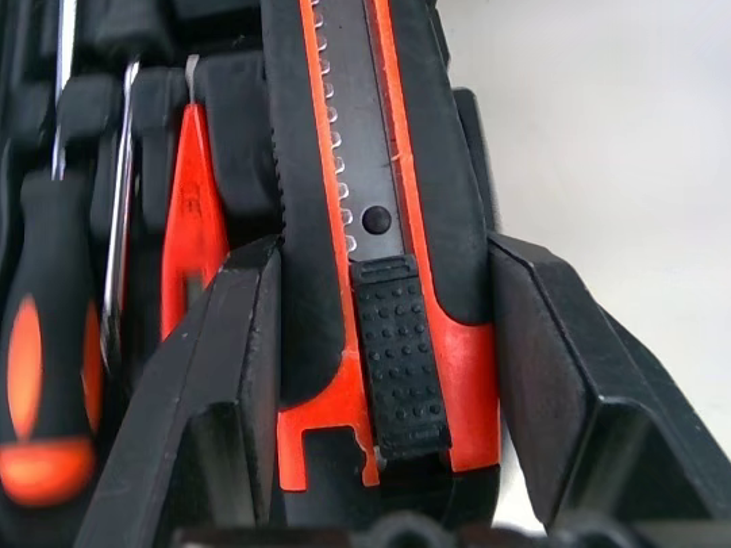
> How much is the width of the screwdriver at (x=47, y=375)? Tell me briefly.
2.2 cm, roughly.
> From end to end, how long is the screwdriver at (x=47, y=375)? Tell me briefly.
About 8.5 cm, I think.
> What's the distance to the screwdriver at (x=47, y=375) from the camera position? Answer in a sentence.
The screwdriver at (x=47, y=375) sits about 12.6 cm away.
